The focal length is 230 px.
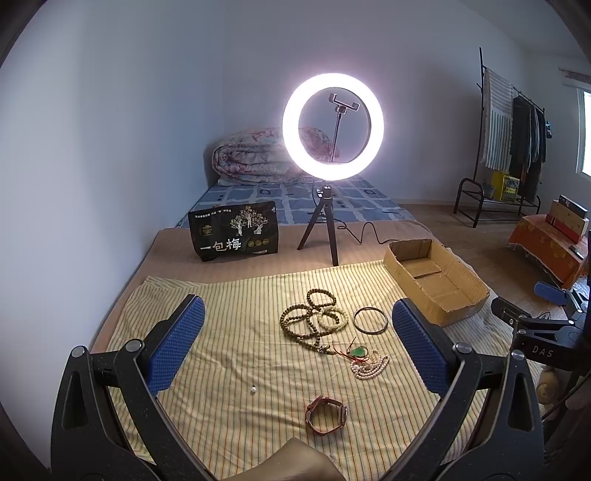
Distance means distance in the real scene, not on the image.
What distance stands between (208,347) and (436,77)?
247.1 cm

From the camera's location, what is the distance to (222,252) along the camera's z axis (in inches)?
22.79

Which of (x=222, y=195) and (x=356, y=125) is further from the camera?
(x=356, y=125)

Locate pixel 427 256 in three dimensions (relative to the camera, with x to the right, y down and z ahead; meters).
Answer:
(0.388, 0.068, 0.592)

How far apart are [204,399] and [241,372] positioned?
0.257 feet

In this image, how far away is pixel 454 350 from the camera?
62 millimetres

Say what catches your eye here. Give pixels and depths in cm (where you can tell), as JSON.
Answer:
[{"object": "tiny pearl", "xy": [254, 389], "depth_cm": 28.7}, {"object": "striped cloth", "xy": [229, 333], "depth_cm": 38.5}, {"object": "pearl strand", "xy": [369, 366]}]

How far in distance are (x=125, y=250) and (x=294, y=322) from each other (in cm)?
48.4

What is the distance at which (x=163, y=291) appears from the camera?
0.462m

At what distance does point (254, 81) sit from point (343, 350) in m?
1.795

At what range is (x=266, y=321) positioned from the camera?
0.416 meters

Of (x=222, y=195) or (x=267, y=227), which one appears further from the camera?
(x=222, y=195)

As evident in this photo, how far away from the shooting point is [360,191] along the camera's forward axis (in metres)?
1.255

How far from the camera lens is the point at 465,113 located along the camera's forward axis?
5.227 feet

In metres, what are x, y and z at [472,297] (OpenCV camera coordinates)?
(0.426, 0.154, 0.412)

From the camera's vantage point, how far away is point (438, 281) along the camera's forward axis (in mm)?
497

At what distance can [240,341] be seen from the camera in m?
0.369

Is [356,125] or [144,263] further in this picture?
[356,125]
